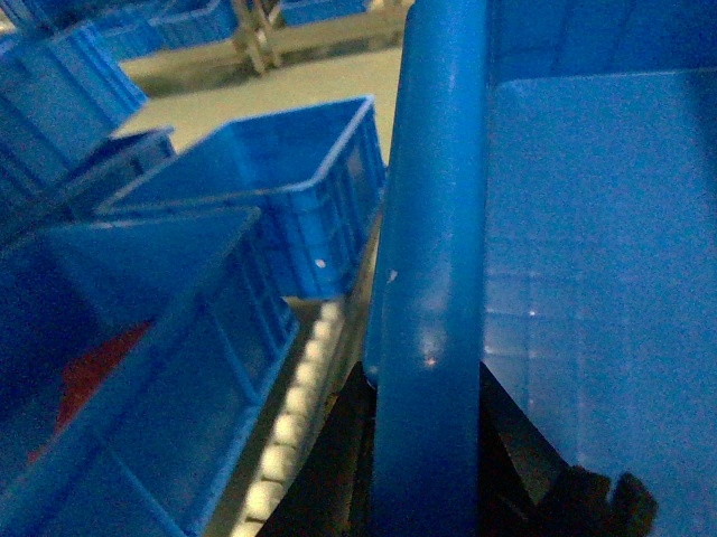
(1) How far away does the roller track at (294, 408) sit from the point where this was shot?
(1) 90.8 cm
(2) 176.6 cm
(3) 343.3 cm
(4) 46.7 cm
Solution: 4
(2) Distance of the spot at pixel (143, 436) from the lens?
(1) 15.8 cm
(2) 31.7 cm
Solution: 2
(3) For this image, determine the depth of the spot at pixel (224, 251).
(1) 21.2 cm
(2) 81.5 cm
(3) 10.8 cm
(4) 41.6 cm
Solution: 4
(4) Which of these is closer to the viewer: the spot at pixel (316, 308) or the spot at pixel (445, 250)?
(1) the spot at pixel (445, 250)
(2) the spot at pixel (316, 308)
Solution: 1
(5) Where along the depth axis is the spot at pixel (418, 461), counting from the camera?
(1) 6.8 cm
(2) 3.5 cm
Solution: 1
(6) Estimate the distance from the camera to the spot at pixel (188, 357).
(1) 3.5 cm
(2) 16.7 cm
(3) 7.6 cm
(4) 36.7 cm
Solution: 4
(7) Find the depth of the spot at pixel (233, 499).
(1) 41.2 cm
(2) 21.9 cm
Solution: 1
